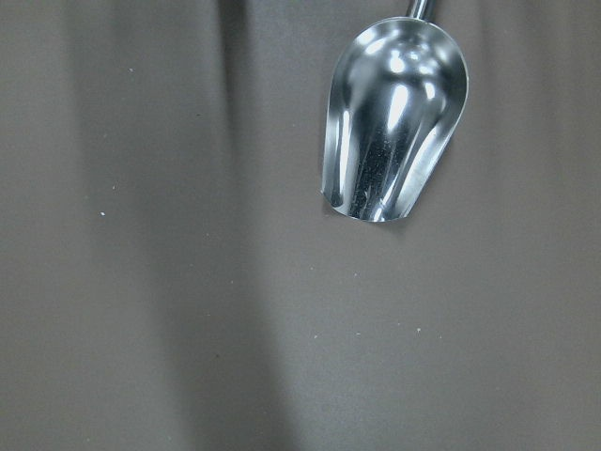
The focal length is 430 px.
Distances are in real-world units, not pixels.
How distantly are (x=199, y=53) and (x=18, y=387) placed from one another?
1.036 ft

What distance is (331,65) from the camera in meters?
0.343

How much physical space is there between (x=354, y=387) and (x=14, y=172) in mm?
329

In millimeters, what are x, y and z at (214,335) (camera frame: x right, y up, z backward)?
(-72, -92, -357)

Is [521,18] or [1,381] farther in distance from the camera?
[1,381]

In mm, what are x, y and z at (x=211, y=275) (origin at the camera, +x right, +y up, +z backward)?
(-73, -42, -355)

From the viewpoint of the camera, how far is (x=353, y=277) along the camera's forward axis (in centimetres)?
35.2

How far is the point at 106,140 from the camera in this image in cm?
35.1

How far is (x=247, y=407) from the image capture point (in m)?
0.360

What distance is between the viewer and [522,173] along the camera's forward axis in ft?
1.127

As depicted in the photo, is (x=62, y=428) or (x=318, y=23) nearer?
(x=318, y=23)

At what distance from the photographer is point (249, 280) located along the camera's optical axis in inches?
13.94

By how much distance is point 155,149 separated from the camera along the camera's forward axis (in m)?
0.350

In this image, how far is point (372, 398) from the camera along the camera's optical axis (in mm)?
357

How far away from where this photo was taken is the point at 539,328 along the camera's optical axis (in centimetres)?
35.0

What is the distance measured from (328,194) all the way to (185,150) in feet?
0.394

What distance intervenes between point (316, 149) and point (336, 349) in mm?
163

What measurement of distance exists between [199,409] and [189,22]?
315 millimetres

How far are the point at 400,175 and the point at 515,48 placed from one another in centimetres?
13.8

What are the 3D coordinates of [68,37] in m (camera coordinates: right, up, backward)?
(-0.188, 0.150, -0.347)
